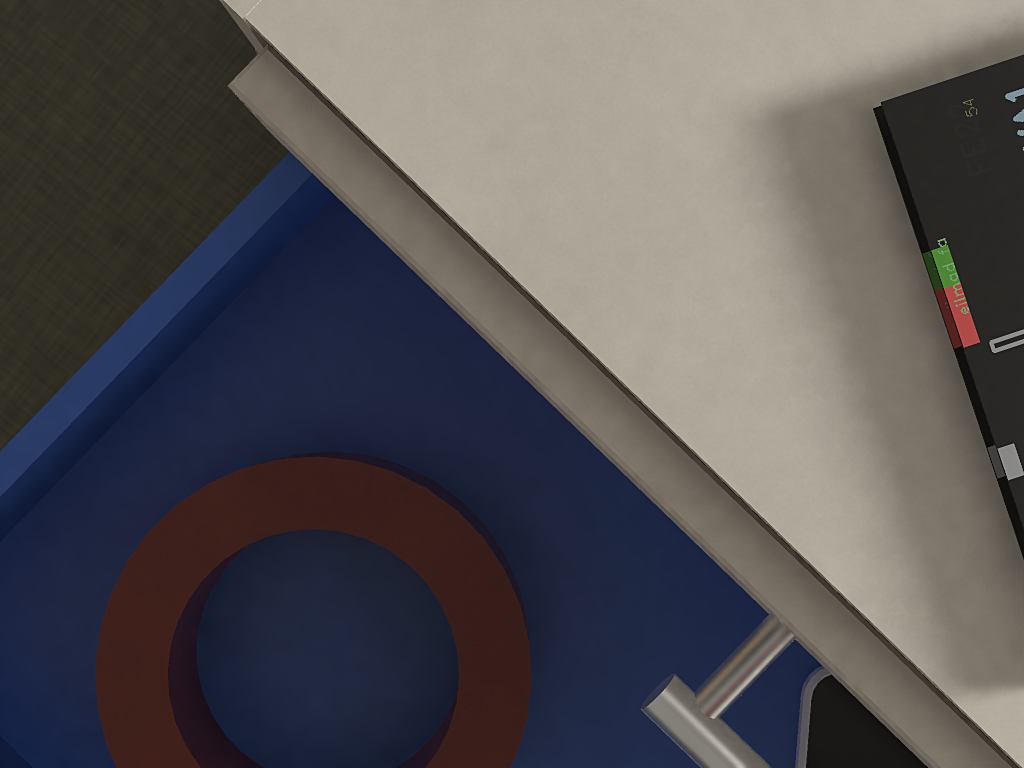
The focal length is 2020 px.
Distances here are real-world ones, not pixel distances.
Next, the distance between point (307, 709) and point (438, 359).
106 mm.
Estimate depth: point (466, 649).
526 mm.
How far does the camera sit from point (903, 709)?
411 mm.
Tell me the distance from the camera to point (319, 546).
575 mm.
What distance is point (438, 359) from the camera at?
575 mm.
